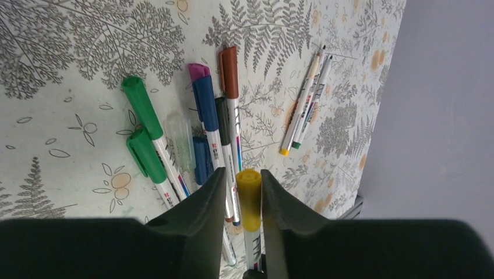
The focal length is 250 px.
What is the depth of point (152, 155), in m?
0.170
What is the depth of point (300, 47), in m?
0.284
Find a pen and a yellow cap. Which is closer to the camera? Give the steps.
Pen: at (139, 145), depth ≈ 16.1 cm
Yellow cap: at (247, 176), depth ≈ 12.6 cm
Comparison: 12.6 < 16.1
Answer: yellow cap
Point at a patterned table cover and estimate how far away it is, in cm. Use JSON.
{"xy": [77, 43], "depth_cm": 13.1}
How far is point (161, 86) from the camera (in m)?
0.172
